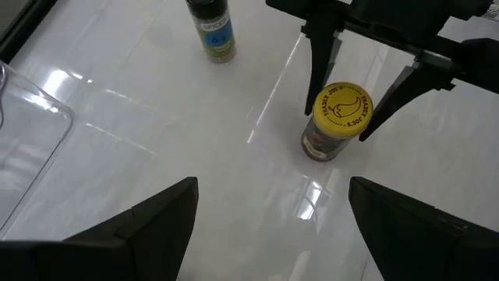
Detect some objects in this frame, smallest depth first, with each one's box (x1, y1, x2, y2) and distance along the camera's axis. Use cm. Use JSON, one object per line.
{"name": "spice bottle", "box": [187, 0, 235, 63], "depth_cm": 27.8}
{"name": "clear plastic container", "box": [0, 62, 73, 229], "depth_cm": 35.0}

